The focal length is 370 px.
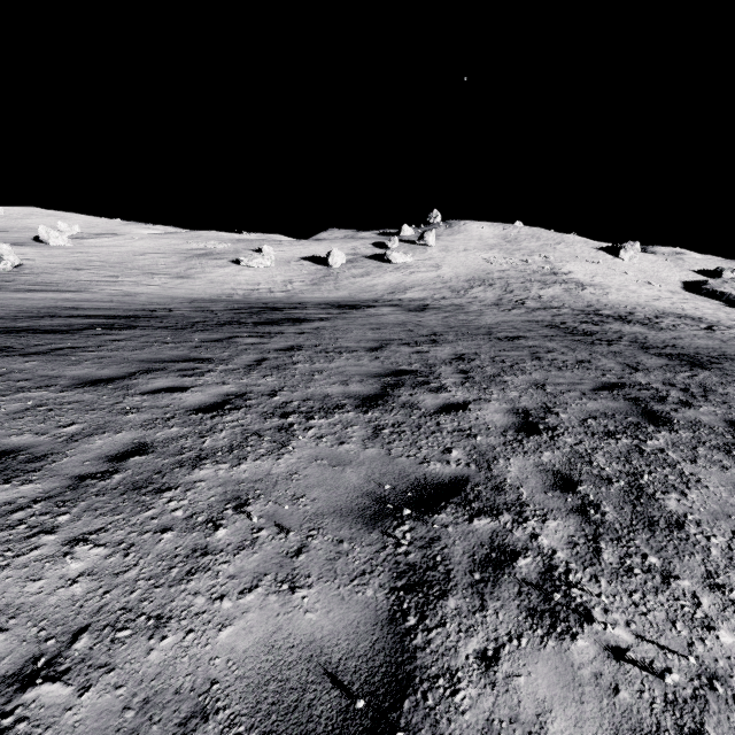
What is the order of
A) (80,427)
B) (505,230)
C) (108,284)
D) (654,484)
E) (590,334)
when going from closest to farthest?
1. (654,484)
2. (80,427)
3. (590,334)
4. (108,284)
5. (505,230)

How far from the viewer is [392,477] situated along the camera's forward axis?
3.37m

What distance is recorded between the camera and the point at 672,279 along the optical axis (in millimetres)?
55312

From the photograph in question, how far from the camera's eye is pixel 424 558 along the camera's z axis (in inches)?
95.7

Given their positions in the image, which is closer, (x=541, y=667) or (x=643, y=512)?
(x=541, y=667)

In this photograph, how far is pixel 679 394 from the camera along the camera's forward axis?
6.70m

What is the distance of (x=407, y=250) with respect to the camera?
5203cm

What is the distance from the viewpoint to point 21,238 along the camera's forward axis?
45.6 metres

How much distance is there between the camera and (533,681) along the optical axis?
174 cm

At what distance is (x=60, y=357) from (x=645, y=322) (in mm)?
25533

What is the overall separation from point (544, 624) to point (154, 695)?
6.40 feet

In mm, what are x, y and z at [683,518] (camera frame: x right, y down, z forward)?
(2593, 1238, 3012)

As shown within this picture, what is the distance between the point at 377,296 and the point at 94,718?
31677 mm

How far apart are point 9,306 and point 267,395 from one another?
16183 mm

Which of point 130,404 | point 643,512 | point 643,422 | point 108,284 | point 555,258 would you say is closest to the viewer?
point 643,512

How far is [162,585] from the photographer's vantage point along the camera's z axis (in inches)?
83.6

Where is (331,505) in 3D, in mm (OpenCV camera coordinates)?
(-286, 1093, 2902)

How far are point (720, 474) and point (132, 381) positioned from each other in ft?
24.6

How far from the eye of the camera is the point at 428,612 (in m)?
2.05

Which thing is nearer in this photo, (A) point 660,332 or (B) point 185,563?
(B) point 185,563

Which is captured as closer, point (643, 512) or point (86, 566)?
point (86, 566)

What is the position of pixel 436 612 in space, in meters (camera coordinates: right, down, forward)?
(0.39, 1.37, 2.06)

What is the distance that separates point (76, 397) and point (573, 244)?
252 feet
